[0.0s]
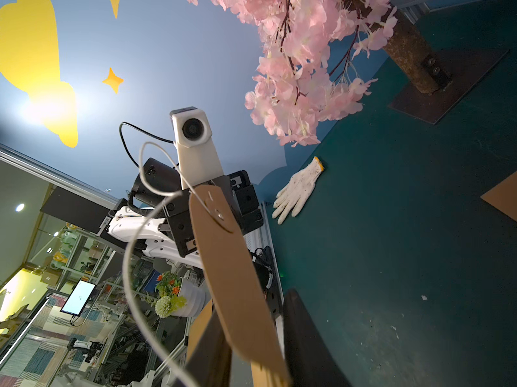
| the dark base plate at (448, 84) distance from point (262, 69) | 40 centimetres. |
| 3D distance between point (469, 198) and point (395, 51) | 27 centimetres. |
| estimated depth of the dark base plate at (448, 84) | 42 centimetres. |
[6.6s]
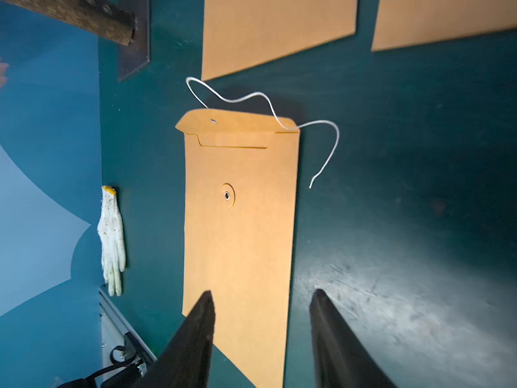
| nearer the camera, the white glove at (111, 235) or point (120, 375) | Point (120, 375). |
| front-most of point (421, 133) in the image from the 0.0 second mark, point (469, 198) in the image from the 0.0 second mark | Point (469, 198) in the image from the 0.0 second mark. |
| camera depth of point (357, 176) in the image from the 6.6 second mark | 15 centimetres. |
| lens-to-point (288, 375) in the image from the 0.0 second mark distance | 7 centimetres. |
